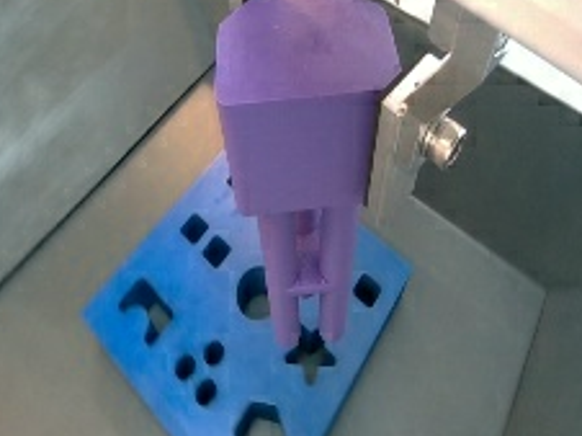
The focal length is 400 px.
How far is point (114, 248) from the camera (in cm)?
46.3
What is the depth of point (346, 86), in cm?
10.7
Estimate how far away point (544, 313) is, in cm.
43.2
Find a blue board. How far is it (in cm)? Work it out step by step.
Position in the image: (181, 318)
Edges: (112, 277), (341, 401)
Apparent size = sqrt((341 - 112)**2 + (401 - 277)**2) = 260 px
True size ~ 23.7 cm
Distance = focal length * true size / apparent size = 400 * 23.7 / 260 = 36.5 cm
